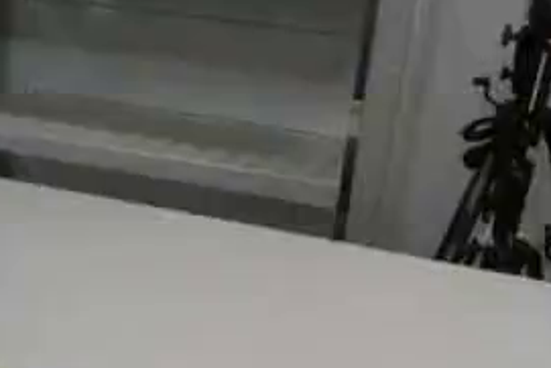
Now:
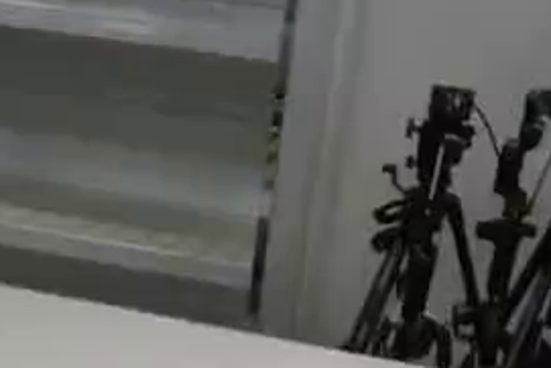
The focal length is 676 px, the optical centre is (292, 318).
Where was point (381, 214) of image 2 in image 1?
[470, 131]
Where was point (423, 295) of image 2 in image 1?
[516, 214]
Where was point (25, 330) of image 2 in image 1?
[128, 241]
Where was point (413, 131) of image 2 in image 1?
[510, 39]
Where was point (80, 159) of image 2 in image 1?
[159, 80]
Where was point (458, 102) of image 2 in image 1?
out of view
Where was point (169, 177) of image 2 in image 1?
[249, 97]
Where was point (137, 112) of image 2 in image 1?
[216, 29]
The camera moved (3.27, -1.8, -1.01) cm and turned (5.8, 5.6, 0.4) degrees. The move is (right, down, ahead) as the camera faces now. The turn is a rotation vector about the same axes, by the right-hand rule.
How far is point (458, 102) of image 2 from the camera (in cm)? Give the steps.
Same point in image 1: out of view, so can't triangulate
Depth ≈ 102.5 cm
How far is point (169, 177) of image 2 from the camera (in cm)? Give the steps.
Same point in image 1: (249, 97)
Lens distortion: small
Corrected for the turn = (249, 97) rotated by (-5.8, -5.6, -0.4) degrees = (183, 169)
Parallax in x = 183 − 169 = 14 px
Pixels from centre = 183 − 292 = -109 px
Depth = (focal length × move right − pixels from centre × move ahead) ÷ parallax = (676 × 3.27 − (-109) × (-1.01)) ÷ 14 = (2210.52 − 110.09) ÷ 14 = 2100.43 ÷ 14 = 150.0 cm
